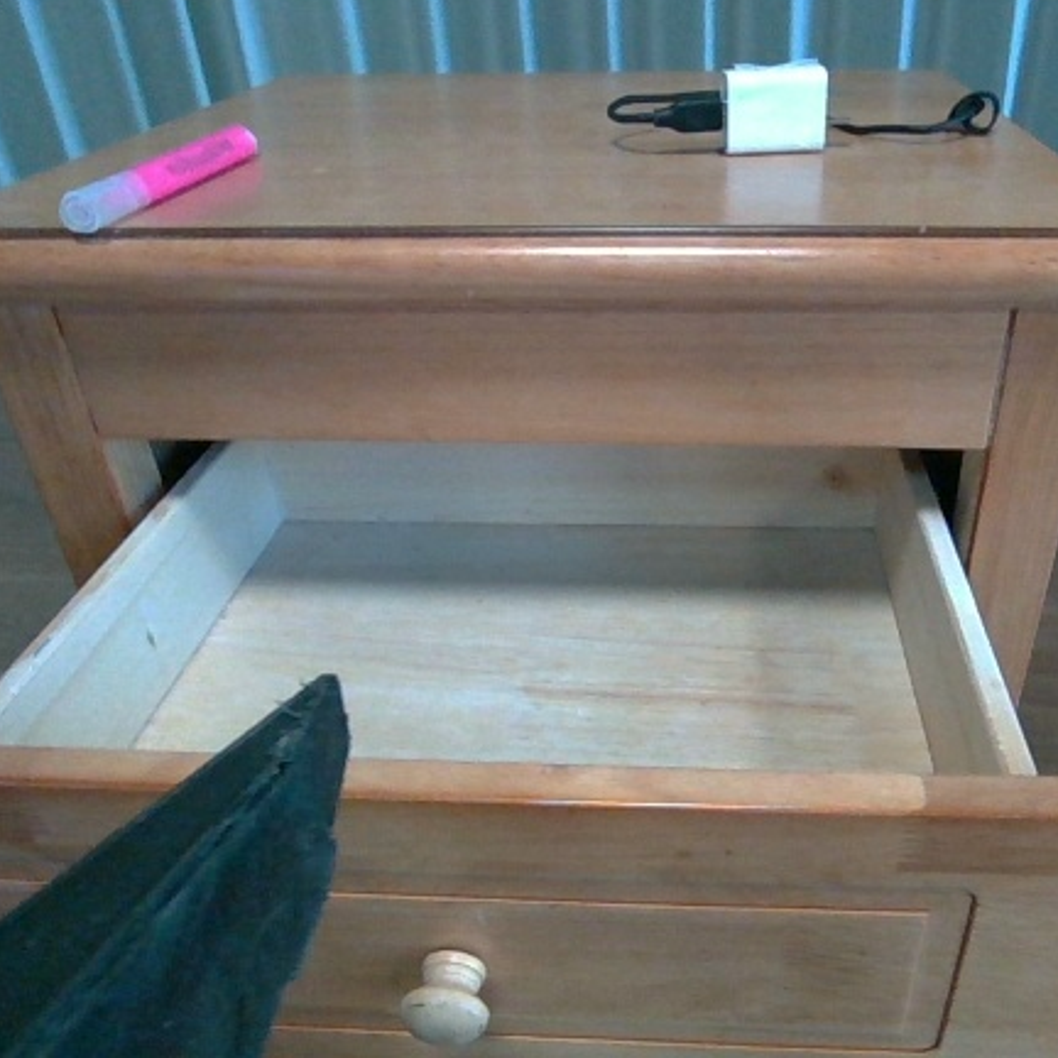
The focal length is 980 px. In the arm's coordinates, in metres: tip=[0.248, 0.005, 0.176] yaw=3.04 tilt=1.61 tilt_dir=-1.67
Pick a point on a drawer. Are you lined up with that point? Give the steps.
Drawer: at (596, 784)
Where the gripper would land if it went straight down: below the image
Offset right in the image ~ -0.026 m
Offset up in the image ~ 0.107 m
Image right, in the arm's axes = (cos(yaw), sin(yaw)) = (cos(3.04), sin(3.04)) = (-0.995, 0.101)
Image up, in the arm's axes = (-sin(yaw), cos(yaw)) = (-0.101, -0.995)
Move = offset right * image right + offset up * image up = -0.026 * (-0.995, 0.101) + 0.107 * (-0.101, -0.995) = (0.015, -0.109) m
Goal = tip + move = (0.248, 0.005) + (0.015, -0.109) = (0.263, -0.104) m
Length of the move = sqrt(0.015**2 + (-0.109)**2) = 0.110 m
Lined up (within 0.02 m)? 0.110 >= 0.02, so no
